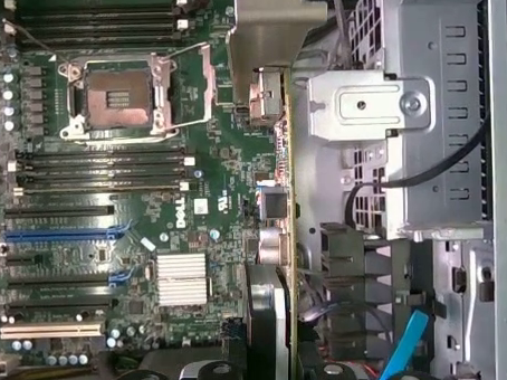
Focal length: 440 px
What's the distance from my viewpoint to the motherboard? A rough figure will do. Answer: around 0.38 meters
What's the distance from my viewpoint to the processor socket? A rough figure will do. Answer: around 0.38 meters
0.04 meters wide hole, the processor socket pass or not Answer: no
